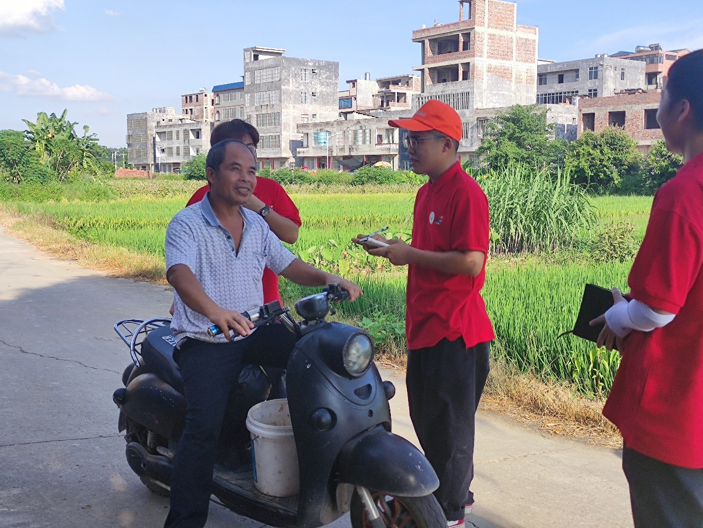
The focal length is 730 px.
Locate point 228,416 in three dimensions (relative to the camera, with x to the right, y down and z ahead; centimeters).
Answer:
(-51, 63, 302)

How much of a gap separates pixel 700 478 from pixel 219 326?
1.56 m

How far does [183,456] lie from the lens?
9.36 feet

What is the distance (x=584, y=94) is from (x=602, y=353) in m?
65.3

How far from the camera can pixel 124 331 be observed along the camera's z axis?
7066 mm

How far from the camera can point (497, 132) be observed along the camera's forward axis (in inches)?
1797

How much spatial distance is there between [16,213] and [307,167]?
50008mm

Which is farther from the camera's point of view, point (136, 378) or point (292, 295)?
point (292, 295)

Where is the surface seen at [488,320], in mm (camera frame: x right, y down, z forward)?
(604, 251, 3213)

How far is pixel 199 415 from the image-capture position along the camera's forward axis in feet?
9.24

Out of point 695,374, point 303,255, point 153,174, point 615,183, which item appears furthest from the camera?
point 153,174

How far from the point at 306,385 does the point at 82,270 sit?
10209 mm

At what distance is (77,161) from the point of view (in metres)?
36.1

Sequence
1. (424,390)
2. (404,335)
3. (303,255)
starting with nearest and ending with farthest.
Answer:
(424,390) → (404,335) → (303,255)

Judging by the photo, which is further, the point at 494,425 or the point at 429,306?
the point at 494,425

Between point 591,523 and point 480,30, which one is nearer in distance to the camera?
point 591,523

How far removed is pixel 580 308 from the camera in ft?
7.91

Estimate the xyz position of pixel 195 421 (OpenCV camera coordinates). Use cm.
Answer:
(-60, 61, 282)

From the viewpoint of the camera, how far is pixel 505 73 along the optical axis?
2308 inches

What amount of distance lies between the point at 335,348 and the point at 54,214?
20.0 metres

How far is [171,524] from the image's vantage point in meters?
2.87

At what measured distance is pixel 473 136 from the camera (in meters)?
53.8

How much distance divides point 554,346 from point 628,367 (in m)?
3.31
